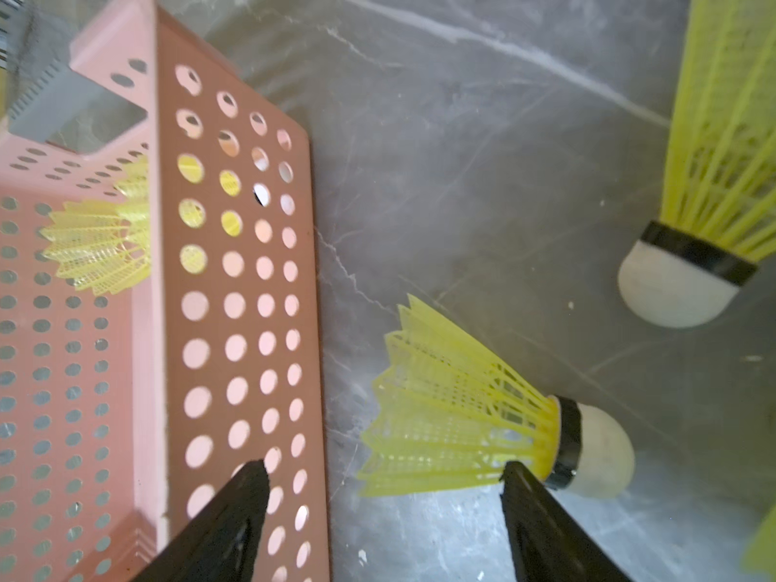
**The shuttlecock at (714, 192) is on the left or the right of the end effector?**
right

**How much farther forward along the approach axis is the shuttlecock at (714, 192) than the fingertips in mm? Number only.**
25

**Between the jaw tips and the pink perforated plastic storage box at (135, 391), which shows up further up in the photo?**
the pink perforated plastic storage box at (135, 391)

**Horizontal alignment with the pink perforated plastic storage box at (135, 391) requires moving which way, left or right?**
left

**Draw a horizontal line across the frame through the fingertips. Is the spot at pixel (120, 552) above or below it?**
below

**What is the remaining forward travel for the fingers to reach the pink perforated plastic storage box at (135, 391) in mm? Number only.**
134

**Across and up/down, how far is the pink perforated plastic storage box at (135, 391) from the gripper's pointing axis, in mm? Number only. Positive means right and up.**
[-192, -91]

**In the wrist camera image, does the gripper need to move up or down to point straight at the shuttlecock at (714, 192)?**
up

